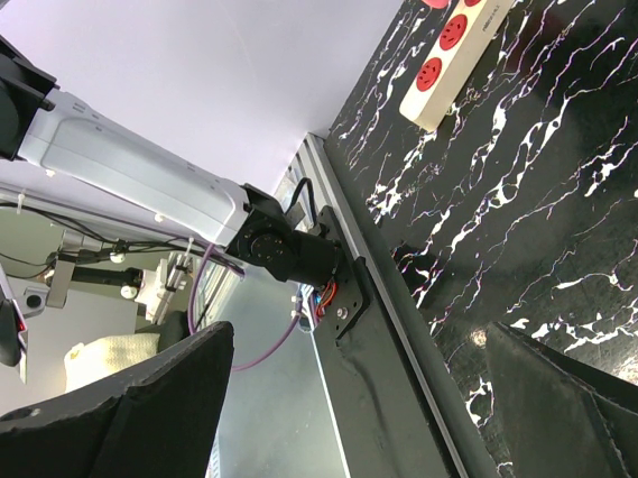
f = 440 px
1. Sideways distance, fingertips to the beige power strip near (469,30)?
right: 10.6 centimetres
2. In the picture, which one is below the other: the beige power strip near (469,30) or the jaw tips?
the jaw tips
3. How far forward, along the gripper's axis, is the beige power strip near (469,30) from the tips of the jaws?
roughly 37.1 centimetres
